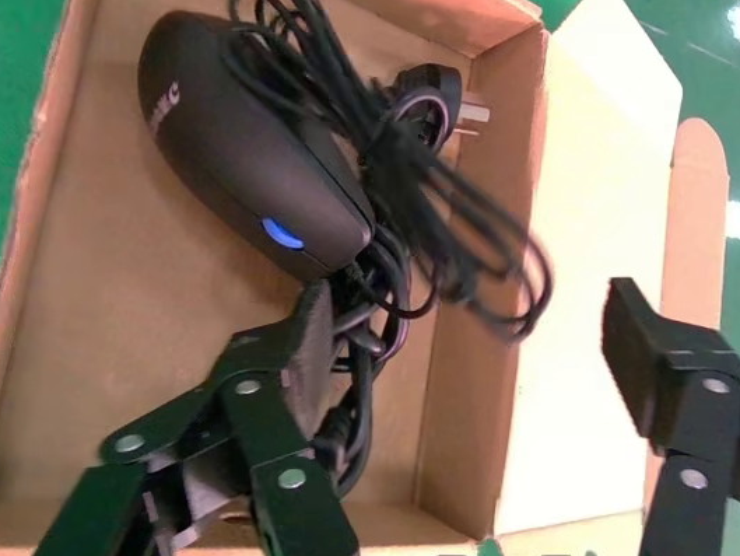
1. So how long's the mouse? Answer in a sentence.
That's around 9.8 cm.
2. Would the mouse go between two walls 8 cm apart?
yes
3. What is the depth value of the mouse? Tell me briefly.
19.5 cm or so.
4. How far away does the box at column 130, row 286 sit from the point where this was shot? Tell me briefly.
Approximately 22.1 cm.
